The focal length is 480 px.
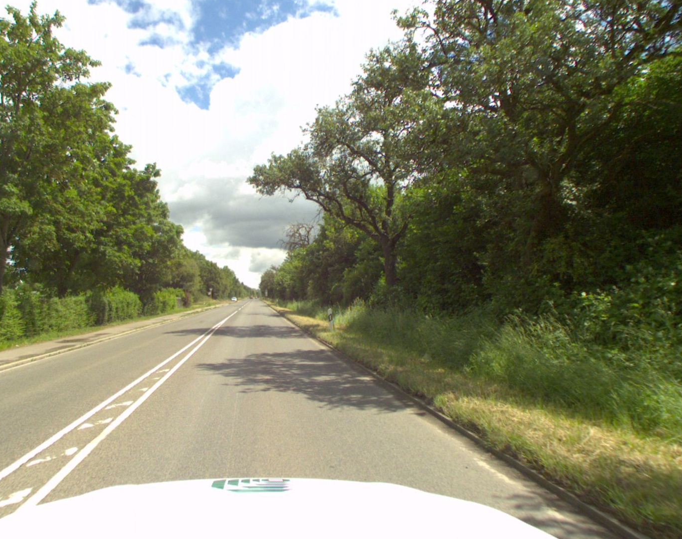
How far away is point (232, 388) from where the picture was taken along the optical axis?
7.90m

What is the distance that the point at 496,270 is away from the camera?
13.8 metres

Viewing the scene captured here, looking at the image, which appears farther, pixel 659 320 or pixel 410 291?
pixel 410 291

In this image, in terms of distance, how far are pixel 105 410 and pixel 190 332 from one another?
1592 centimetres

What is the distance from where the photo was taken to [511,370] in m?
8.60

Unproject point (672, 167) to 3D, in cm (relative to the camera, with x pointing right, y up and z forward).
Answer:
(732, 224, 1292)

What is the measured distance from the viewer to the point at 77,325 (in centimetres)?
2479

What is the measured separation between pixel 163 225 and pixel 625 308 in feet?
124

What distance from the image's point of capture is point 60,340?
60.4ft

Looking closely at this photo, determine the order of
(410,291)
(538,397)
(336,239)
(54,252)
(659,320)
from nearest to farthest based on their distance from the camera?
(538,397) → (659,320) → (410,291) → (54,252) → (336,239)

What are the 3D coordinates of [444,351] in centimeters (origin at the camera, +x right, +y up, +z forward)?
(210, -175, 1091)

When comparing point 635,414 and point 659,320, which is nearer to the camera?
point 635,414

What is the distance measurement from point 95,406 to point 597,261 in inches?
406

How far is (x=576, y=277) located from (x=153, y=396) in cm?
947

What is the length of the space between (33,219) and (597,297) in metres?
20.1

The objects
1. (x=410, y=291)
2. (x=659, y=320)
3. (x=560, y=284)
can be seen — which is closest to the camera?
(x=659, y=320)

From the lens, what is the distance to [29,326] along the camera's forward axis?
19.1 m

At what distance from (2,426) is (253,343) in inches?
417

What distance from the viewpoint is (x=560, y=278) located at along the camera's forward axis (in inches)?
485

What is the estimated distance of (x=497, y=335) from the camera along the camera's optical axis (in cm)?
1072

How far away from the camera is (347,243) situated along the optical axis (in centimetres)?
3467

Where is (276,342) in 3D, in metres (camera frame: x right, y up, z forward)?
(-2.27, -2.44, 16.11)

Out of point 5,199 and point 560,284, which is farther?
point 5,199
